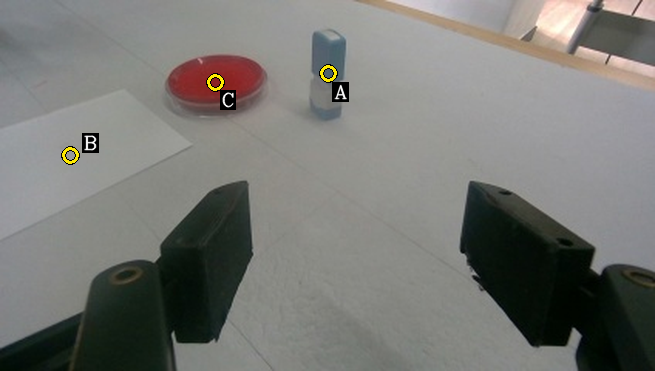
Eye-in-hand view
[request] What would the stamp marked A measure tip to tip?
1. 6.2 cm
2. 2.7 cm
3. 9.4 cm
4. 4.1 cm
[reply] 1. 6.2 cm
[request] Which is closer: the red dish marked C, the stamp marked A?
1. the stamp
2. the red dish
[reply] 1. the stamp
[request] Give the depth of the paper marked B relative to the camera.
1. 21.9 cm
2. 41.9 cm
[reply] 1. 21.9 cm
